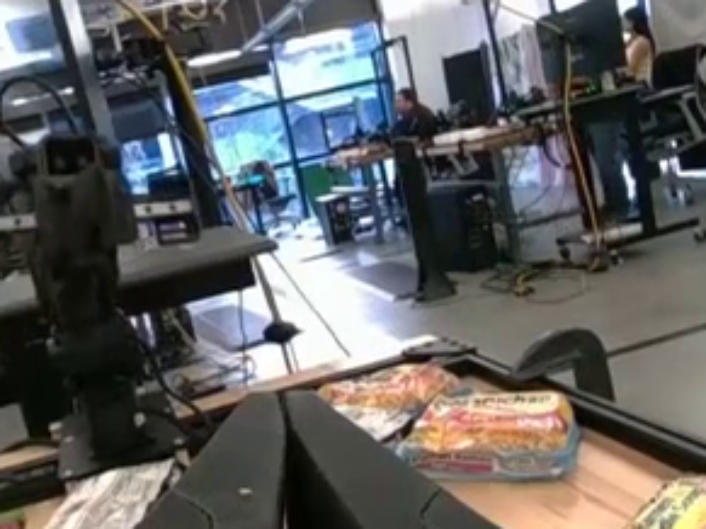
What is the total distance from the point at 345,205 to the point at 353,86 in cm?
80.3

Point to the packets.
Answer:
[384,394]

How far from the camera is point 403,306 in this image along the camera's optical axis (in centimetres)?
400.3

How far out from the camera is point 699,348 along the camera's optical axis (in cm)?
288.4

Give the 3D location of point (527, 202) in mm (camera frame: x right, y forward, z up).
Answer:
(897, 4425, 325)

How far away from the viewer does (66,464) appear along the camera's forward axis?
72.0cm

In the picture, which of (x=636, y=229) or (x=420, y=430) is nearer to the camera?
(x=420, y=430)

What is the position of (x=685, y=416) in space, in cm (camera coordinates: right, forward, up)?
(91.2, 239.0, -42.7)

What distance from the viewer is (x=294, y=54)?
17.397 ft

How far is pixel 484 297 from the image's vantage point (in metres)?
3.91

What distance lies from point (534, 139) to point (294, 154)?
1.83 meters

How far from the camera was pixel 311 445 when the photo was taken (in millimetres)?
88

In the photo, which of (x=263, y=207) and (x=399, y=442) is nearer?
(x=399, y=442)

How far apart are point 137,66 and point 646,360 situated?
2122mm

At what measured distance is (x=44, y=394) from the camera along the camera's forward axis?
41.68 inches

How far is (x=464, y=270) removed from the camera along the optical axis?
4436mm

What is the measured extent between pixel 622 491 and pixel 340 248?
191.01 inches

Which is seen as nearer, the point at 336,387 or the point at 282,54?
the point at 336,387
